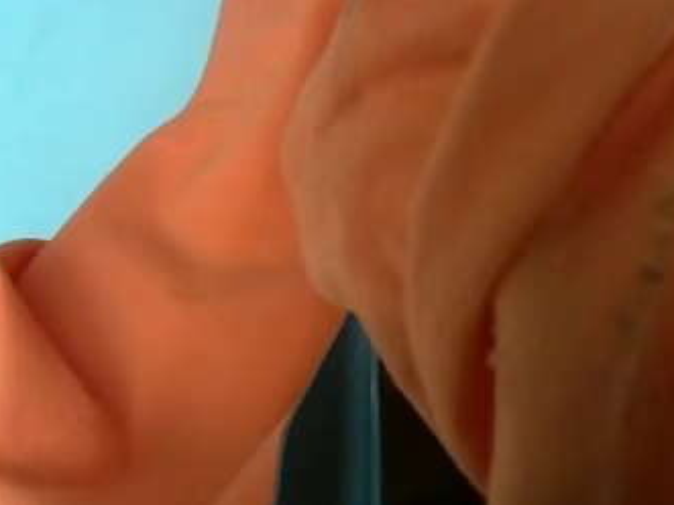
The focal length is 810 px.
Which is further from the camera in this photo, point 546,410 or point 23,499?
point 23,499

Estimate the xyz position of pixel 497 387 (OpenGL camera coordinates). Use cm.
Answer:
(1.5, -1.3, -7.6)

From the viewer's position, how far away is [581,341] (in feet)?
0.25

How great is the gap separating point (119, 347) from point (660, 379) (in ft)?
0.28

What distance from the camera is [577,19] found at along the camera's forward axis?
0.245 ft

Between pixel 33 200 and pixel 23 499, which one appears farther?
pixel 33 200

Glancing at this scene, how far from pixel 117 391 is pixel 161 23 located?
0.10 m

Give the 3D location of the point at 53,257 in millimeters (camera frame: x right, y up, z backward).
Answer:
(-48, -1, -137)

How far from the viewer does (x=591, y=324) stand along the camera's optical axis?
78 millimetres

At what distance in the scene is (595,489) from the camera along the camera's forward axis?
71 millimetres

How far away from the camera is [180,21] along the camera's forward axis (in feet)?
0.63

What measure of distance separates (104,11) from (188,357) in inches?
4.33

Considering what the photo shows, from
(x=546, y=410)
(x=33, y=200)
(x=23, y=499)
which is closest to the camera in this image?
(x=546, y=410)

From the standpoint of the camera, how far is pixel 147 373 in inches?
5.03

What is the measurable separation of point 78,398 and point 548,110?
0.09 metres

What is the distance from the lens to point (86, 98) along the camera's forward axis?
194 millimetres

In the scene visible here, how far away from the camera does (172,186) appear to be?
13.4 centimetres
